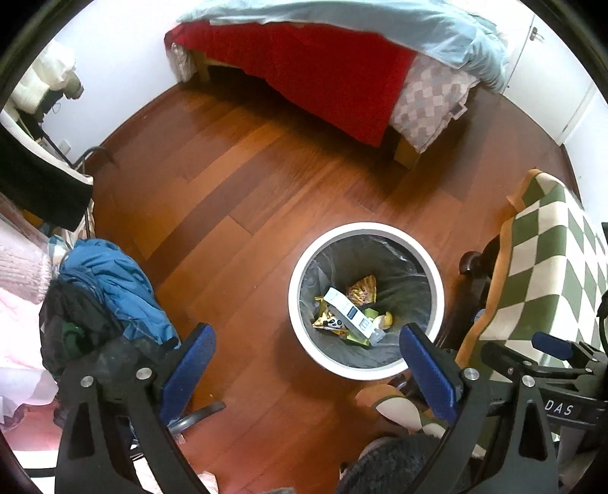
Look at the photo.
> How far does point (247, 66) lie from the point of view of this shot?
Approx. 730 millimeters.
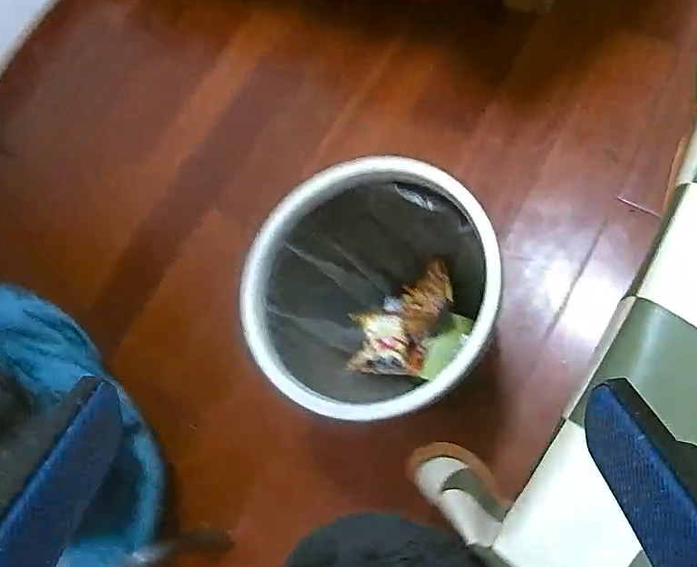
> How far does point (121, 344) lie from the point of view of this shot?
Approx. 933 millimeters.
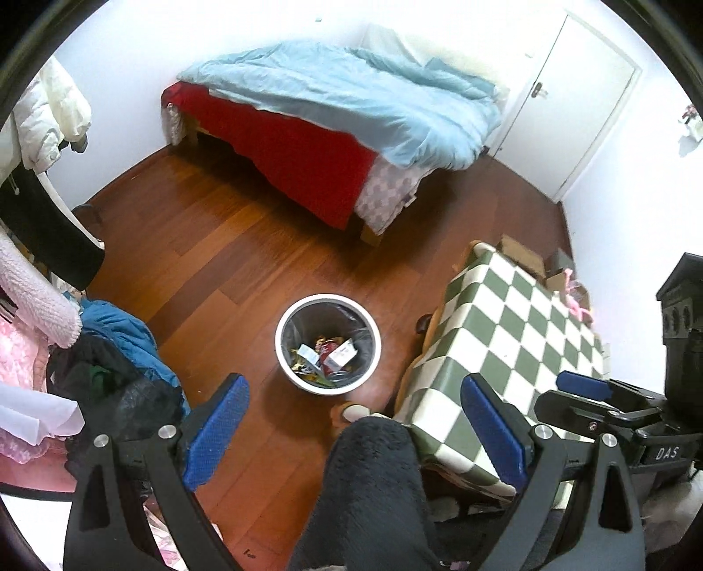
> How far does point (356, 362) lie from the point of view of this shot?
Approx. 704 millimeters.
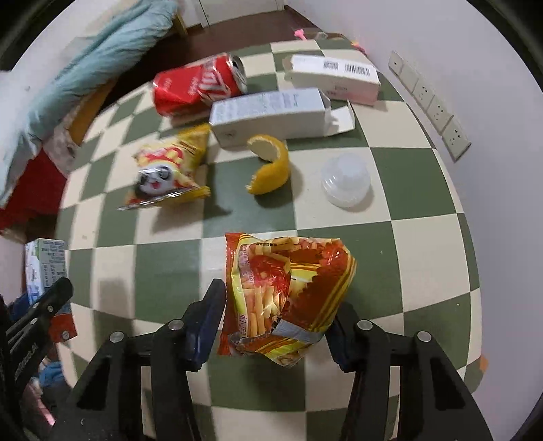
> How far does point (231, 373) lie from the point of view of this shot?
Approx. 130 millimeters.
